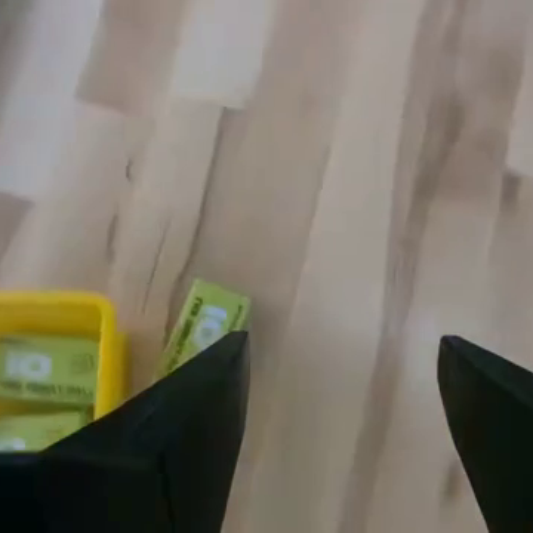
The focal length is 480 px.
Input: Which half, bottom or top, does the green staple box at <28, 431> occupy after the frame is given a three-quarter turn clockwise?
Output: bottom
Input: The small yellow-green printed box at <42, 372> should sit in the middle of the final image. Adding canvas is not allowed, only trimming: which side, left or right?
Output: right
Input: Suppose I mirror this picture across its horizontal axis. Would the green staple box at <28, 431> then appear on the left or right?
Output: left
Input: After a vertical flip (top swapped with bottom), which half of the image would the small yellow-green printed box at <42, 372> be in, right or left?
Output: left
